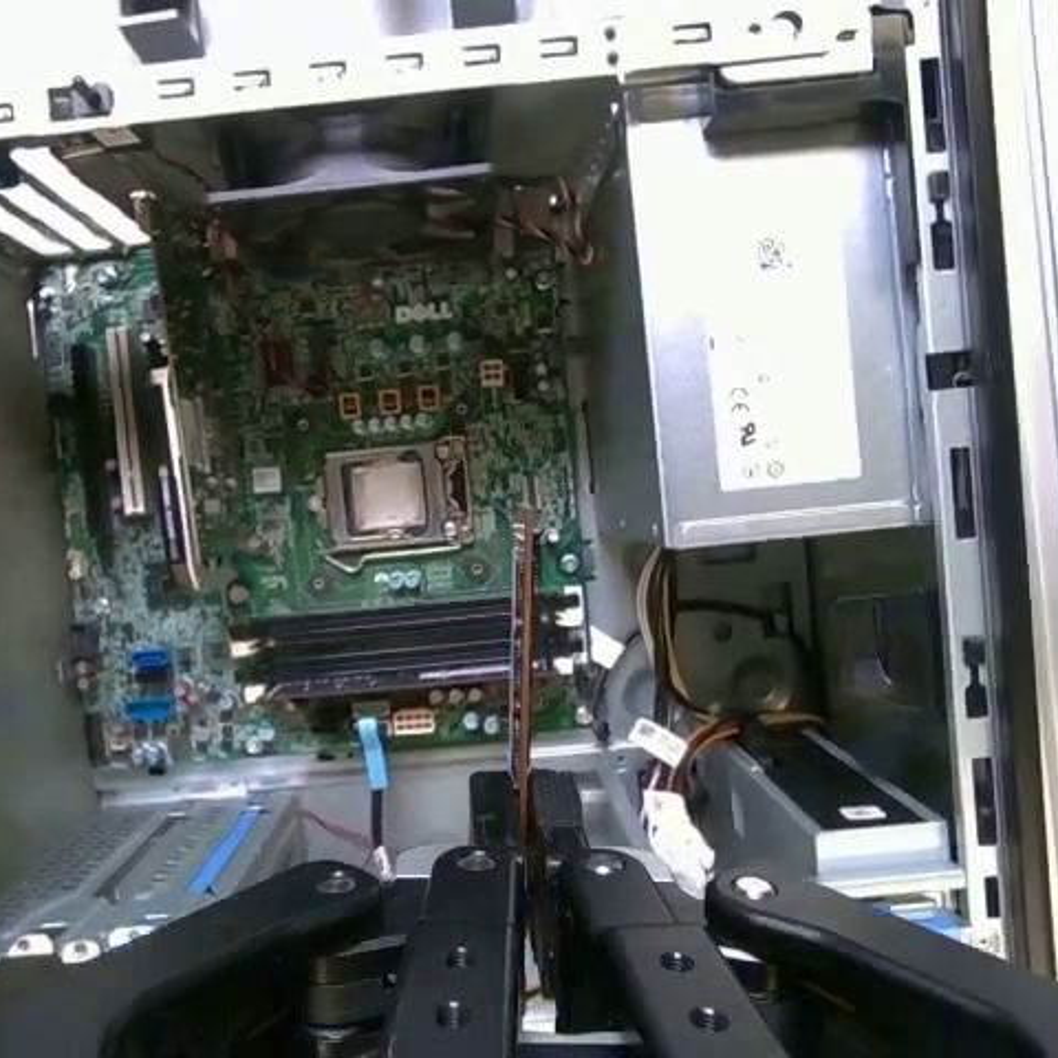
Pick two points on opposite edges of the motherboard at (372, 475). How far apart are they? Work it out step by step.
True span: about 24.1 cm
Opposite edges: (62, 499), (572, 460)
Apparent span = sqrt((572 - 62)^2 + (499 - 460)^2) = 511 px
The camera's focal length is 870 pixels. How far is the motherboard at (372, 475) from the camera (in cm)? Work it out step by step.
Depth = focal length * true span / apparent span = 870 * 24.1 / 511 = 41.0 cm
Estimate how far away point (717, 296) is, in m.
0.261
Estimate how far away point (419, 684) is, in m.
0.386
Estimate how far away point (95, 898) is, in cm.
31.3
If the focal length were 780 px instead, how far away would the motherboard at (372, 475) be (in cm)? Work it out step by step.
Depth = focal length * true span / apparent span = 780 * 24.1 / 511 = 36.8 cm
